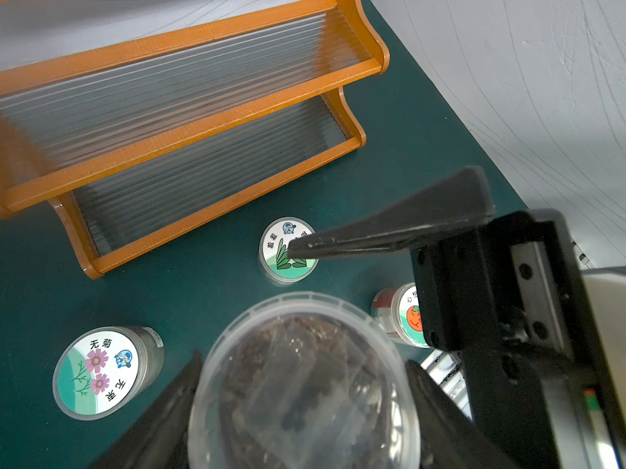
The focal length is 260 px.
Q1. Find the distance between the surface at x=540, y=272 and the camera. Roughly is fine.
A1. approximately 100 mm

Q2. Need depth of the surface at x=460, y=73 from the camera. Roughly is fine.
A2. approximately 619 mm

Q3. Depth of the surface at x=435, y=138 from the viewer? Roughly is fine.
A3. approximately 593 mm

